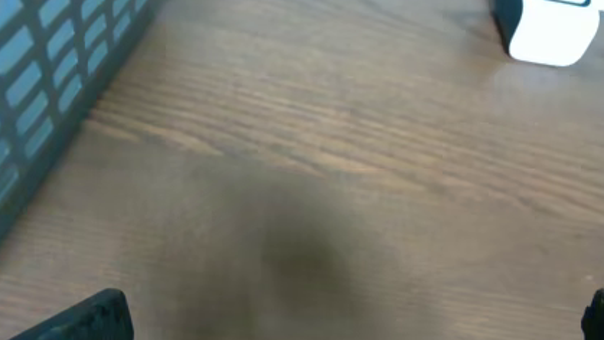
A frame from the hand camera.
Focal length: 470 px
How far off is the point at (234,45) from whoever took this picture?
42.5cm

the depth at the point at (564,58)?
47.3cm

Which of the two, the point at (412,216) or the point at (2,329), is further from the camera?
the point at (412,216)

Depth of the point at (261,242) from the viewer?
31.8cm

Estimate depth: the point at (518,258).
33.6cm

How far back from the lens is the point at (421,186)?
36.3cm

